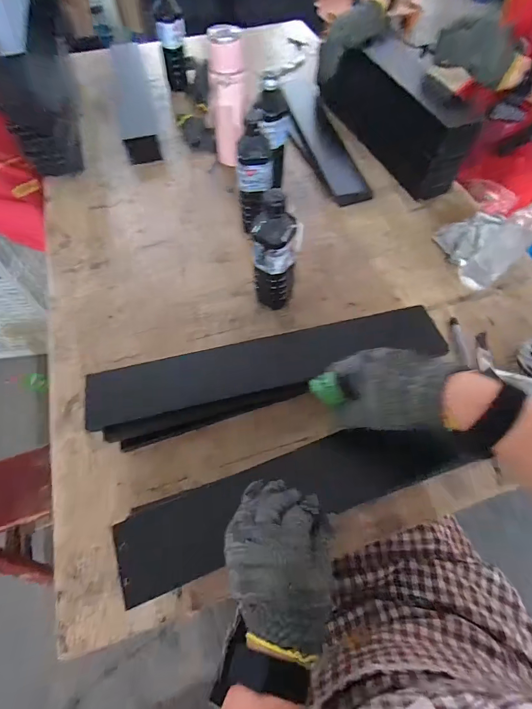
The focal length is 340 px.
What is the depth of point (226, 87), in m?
0.676
